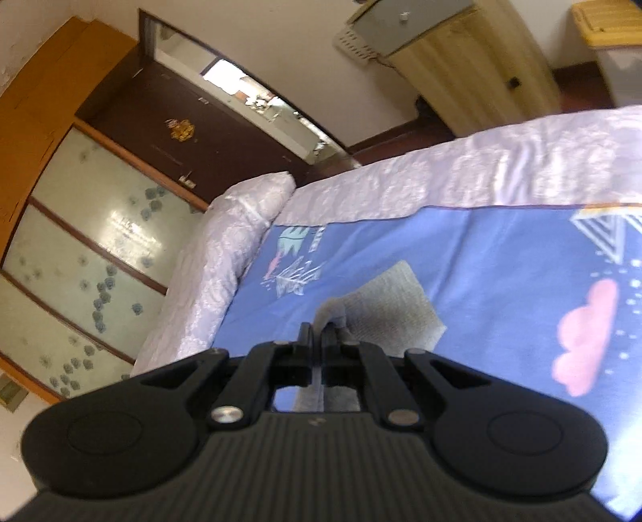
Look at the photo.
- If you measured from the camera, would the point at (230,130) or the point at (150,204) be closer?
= point at (150,204)
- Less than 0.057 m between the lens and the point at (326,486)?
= yes
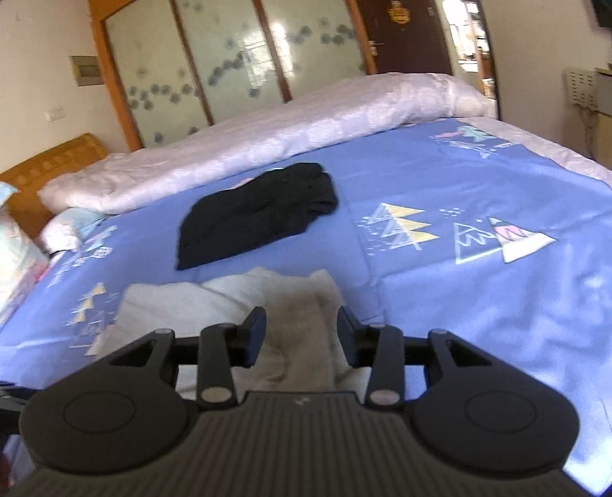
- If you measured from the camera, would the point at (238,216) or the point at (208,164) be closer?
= point at (238,216)
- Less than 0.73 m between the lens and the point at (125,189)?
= no
